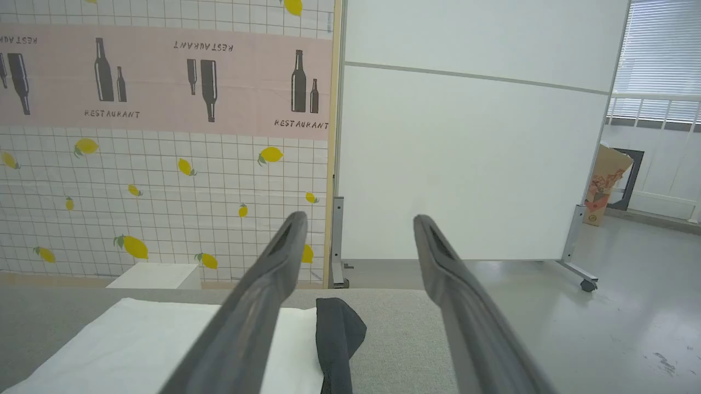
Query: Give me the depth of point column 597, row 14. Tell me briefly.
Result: 40.4 in or so.
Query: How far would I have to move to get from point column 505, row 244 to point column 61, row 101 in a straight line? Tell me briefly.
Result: Just about 70.1 in.
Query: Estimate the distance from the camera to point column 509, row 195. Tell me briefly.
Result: Estimated at 47.0 in.
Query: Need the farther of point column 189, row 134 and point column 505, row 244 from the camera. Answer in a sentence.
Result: It's point column 505, row 244.
